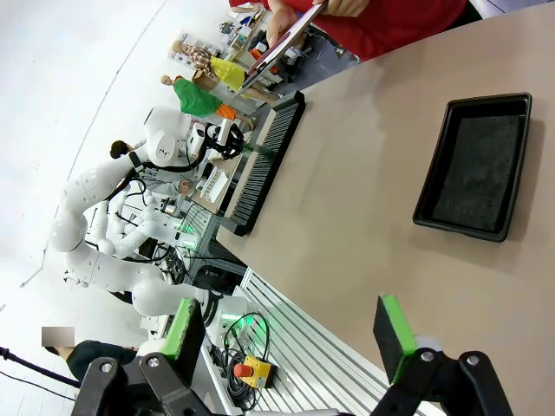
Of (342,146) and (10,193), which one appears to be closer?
(342,146)

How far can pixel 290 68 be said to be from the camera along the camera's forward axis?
4.17 meters

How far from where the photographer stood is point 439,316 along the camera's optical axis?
318mm

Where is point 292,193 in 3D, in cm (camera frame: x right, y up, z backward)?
(3.4, 5.1, -77.7)

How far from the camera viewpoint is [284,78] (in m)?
4.26

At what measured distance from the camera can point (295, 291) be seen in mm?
600

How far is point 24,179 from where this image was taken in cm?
403.3

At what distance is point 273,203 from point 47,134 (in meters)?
5.18

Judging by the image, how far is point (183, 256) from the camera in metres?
2.06

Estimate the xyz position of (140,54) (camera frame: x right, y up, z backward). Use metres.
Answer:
(-2.335, 2.693, -4.412)

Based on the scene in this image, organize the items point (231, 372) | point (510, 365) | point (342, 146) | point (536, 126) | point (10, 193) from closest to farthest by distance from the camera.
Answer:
point (510, 365) → point (536, 126) → point (342, 146) → point (231, 372) → point (10, 193)

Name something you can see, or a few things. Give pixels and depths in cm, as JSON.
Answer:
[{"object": "shallow black tray", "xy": [477, 165], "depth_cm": 33.3}, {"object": "rack", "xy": [264, 165], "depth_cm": 96.5}, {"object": "tan table", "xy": [364, 199], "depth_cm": 52.8}]

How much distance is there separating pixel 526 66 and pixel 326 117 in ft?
1.74

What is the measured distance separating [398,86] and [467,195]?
0.32 m

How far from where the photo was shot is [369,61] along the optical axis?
0.69m

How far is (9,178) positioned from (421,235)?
596.2 cm

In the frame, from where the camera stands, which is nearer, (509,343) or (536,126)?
(509,343)

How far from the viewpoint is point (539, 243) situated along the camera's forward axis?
9.44 inches
